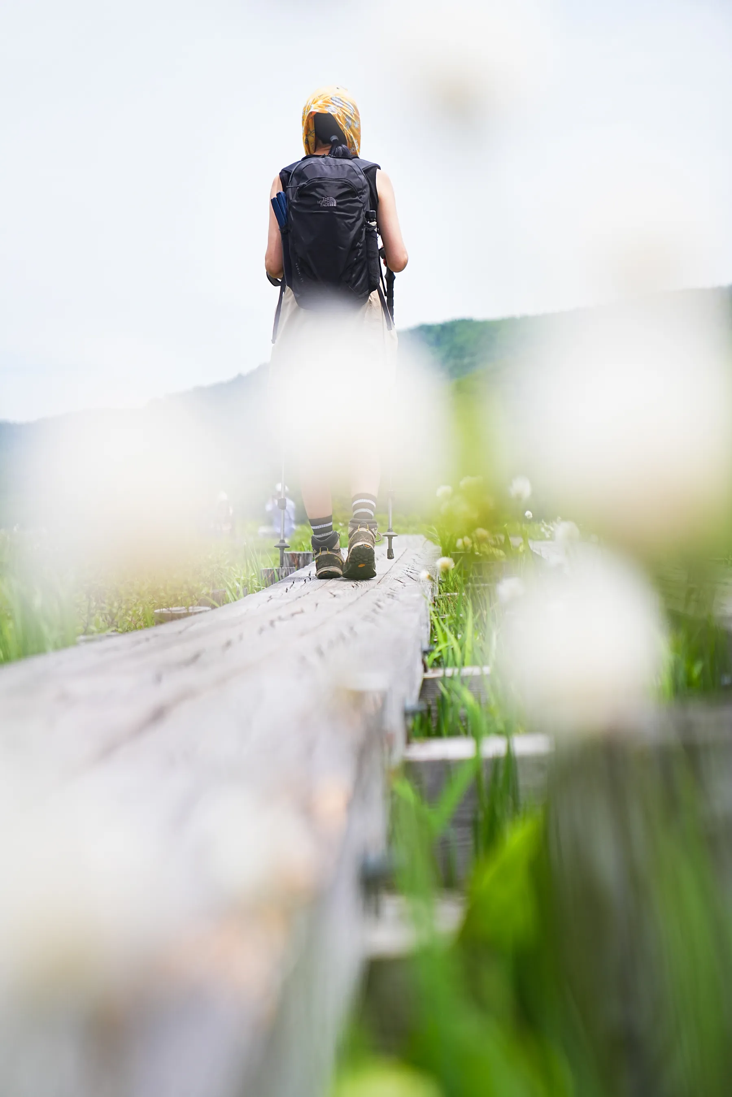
1. the camera and the black backpack less than 5500 millimeters apart? True or false?
true
2. Quick one: depth of the distant hiker located at (334, 320)?
3086 millimeters
3. how far is the black backpack located at (330, 232) from the distant hiker located at (334, 320) in real life
274 millimeters
4. Tell me the distance from the viewpoint to point (675, 938).
1079 millimeters
